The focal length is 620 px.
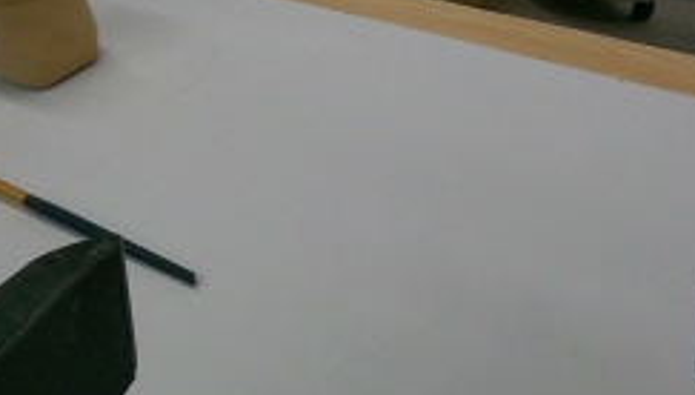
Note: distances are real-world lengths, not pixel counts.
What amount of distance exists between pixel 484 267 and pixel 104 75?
0.918ft

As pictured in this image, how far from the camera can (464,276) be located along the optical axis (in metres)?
0.268

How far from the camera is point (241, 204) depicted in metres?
0.308

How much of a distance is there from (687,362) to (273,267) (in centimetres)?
17.1

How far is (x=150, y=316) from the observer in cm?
25.7

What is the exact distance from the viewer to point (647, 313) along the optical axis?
0.816 feet

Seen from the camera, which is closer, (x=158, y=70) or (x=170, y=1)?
(x=158, y=70)

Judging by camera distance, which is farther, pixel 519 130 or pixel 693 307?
pixel 519 130

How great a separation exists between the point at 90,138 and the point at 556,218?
0.256 m

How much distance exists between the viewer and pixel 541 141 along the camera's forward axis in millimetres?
339

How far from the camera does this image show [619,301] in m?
0.254

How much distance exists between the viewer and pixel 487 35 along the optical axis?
0.474 meters

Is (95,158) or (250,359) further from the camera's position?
(95,158)

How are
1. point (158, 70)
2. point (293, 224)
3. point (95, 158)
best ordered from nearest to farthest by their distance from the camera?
point (293, 224), point (95, 158), point (158, 70)

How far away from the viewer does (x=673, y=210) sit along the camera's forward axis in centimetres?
29.5

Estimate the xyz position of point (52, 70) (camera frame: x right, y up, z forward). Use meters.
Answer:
(-0.183, 0.079, 0.392)

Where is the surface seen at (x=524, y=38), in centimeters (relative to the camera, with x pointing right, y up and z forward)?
(13.4, 11.9, 47.0)

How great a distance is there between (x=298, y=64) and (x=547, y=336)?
0.811ft

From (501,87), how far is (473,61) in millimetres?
35

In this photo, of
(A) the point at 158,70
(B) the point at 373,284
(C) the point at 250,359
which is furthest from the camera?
(A) the point at 158,70

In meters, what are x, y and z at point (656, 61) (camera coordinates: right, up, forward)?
(0.220, 0.097, 0.440)

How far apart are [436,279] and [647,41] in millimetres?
1622

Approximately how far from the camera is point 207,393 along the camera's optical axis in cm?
22.9
